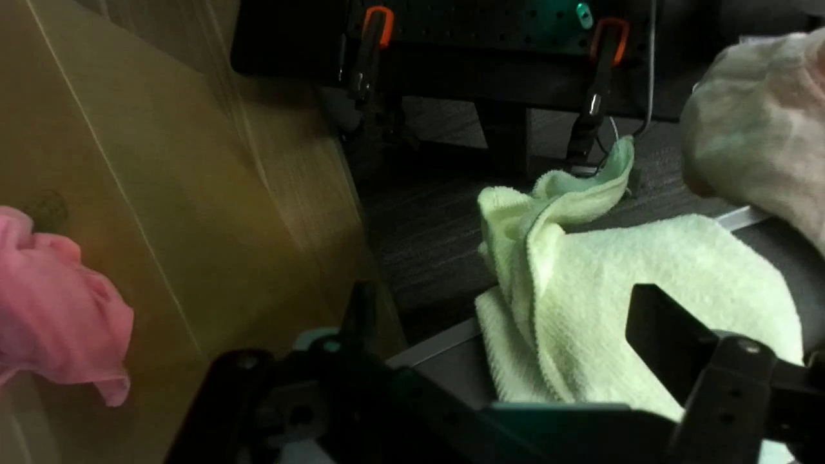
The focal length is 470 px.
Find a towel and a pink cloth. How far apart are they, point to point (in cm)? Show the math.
Towel: pixel (562, 358), depth ≈ 19.5 cm
Pink cloth: pixel (67, 316), depth ≈ 32.6 cm
Difference in the image plane ≈ 30.0 cm
Depth difference = 32.6 − 19.5 = 13.1 cm
Total distance = √(difference in the image plane² + depth difference²) = √(30.0² + 13.1²) = 32.7 cm
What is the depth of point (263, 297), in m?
0.477
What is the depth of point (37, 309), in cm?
31.8
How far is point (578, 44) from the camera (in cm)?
44.7
